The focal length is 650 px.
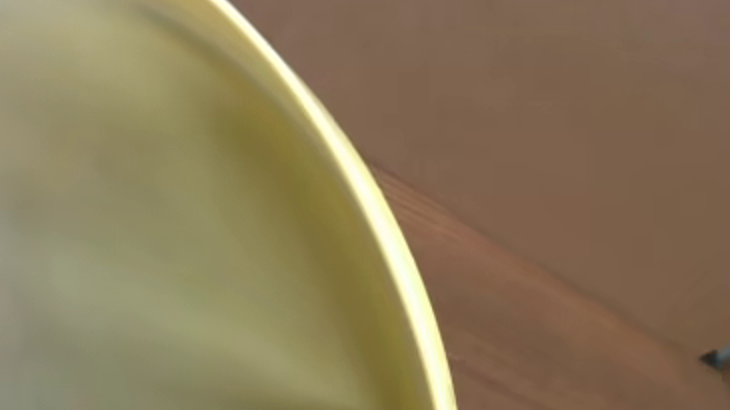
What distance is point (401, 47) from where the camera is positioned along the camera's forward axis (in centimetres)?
49.3

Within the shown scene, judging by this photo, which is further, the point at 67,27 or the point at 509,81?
the point at 509,81

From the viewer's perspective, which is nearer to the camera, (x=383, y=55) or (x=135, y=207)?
(x=135, y=207)

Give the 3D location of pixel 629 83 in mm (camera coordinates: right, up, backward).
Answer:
(211, 98, -498)

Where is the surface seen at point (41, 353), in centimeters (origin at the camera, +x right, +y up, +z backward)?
(-6.5, -3.0, -14.0)

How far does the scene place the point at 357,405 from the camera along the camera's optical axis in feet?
0.350

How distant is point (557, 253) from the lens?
2.068 ft

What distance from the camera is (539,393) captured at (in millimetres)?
521

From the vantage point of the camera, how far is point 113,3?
0.121 m

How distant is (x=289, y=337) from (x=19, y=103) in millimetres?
72

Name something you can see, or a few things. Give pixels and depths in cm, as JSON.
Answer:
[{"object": "plate", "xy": [123, 275], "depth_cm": 12.8}]

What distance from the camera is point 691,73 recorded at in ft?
1.602

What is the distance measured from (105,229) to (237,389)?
0.130ft

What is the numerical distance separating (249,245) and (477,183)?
18.81 inches

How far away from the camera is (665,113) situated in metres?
0.514

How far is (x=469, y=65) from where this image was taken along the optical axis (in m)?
0.500

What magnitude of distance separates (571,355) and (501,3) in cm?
32.4

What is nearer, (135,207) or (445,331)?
(135,207)
